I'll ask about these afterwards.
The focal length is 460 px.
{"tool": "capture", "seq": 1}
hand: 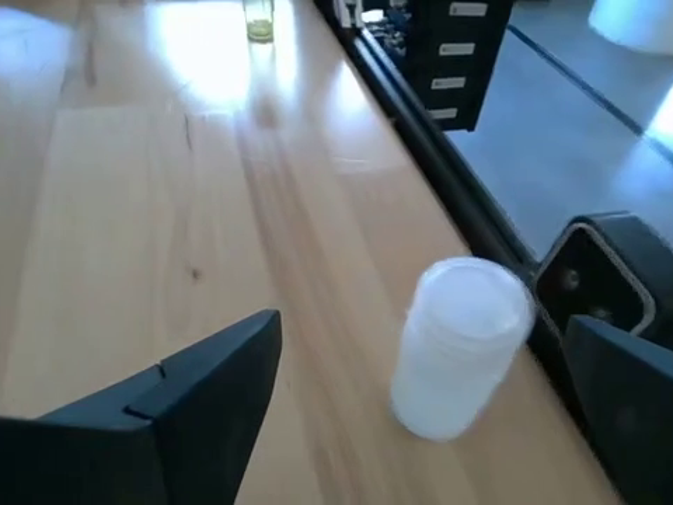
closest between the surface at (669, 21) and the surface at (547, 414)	the surface at (547, 414)
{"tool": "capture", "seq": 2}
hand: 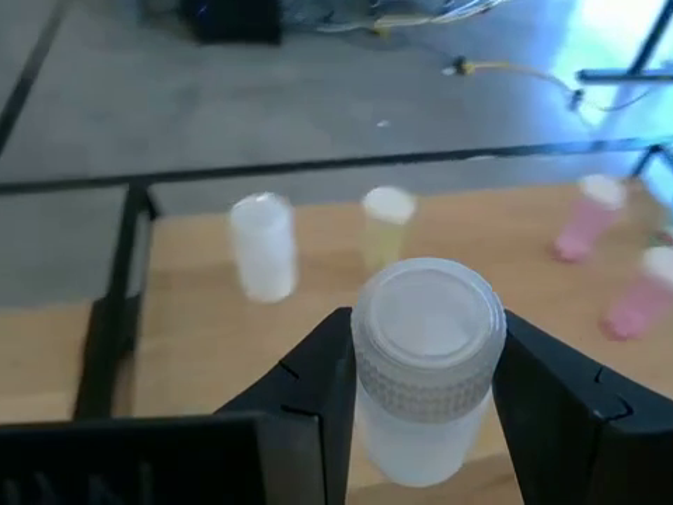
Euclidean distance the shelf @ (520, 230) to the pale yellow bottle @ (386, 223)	13.6 cm
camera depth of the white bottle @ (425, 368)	8.6 cm
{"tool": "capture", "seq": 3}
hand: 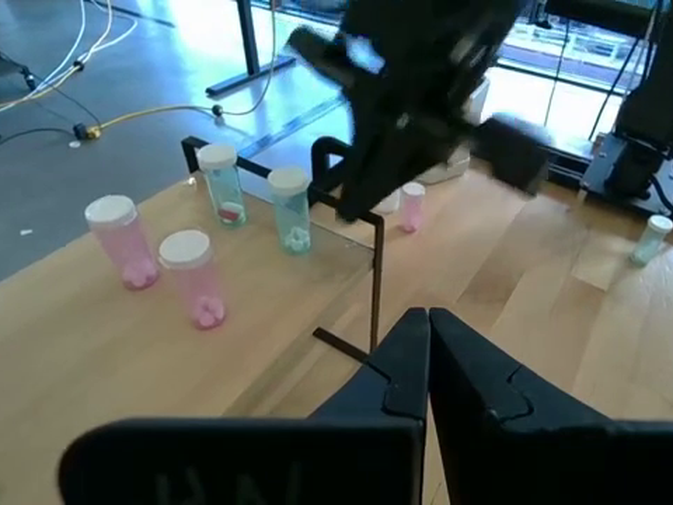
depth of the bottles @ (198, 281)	27.3 cm
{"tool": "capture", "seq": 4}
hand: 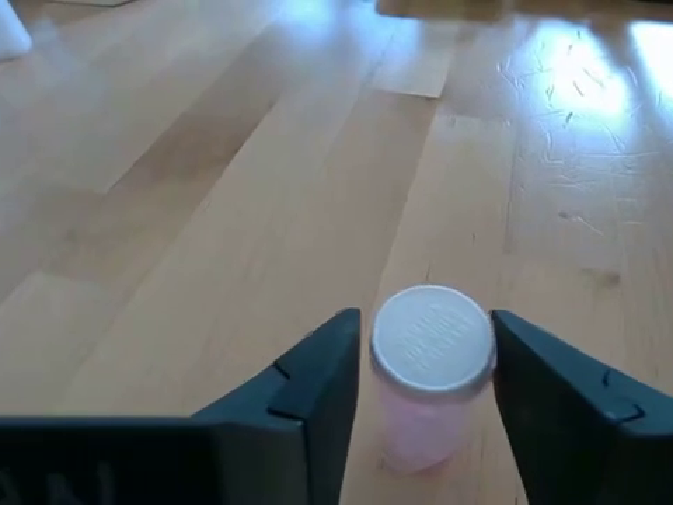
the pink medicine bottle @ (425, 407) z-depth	9.3 cm
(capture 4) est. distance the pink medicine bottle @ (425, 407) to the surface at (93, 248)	17.1 cm
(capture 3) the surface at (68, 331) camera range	30.0 cm
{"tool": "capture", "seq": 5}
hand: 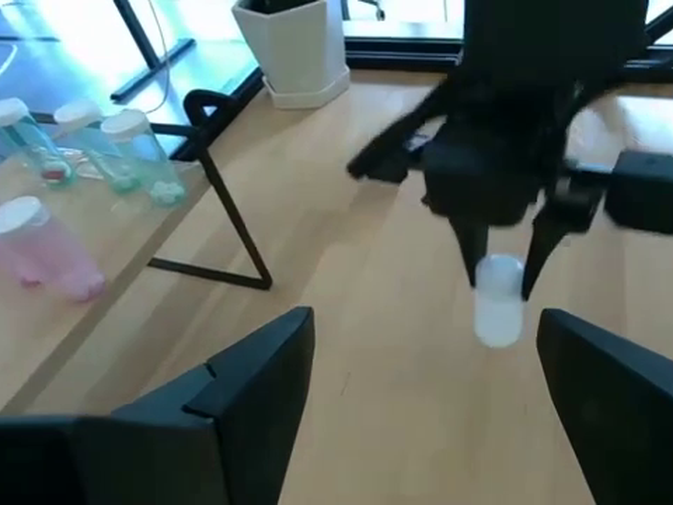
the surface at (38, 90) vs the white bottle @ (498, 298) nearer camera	the white bottle @ (498, 298)
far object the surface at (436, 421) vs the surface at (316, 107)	the surface at (316, 107)
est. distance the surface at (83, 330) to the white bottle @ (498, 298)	25.5 cm
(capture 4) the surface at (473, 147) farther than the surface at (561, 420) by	17.0 cm
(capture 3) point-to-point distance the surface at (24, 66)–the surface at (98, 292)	331.7 cm
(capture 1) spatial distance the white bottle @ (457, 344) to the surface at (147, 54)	32.6 cm
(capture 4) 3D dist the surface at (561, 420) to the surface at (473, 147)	19.3 cm
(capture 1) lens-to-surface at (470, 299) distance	12.1 cm
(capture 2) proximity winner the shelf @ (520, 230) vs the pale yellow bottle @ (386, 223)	the pale yellow bottle
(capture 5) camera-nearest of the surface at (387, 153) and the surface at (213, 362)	the surface at (213, 362)
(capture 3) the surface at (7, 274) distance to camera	177.8 cm
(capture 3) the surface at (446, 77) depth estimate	25.8 cm
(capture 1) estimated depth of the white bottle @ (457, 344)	11.6 cm
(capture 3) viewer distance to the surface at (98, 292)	32.6 cm
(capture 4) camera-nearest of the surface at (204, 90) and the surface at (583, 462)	the surface at (583, 462)
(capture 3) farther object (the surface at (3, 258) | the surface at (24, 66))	the surface at (24, 66)
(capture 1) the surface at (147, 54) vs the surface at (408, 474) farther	the surface at (147, 54)
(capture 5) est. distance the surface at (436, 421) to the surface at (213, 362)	29.2 cm
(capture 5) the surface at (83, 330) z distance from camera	27.4 cm
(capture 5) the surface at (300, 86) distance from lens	66.6 cm
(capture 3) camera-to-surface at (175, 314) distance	30.9 cm
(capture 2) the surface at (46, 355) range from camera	41.2 cm
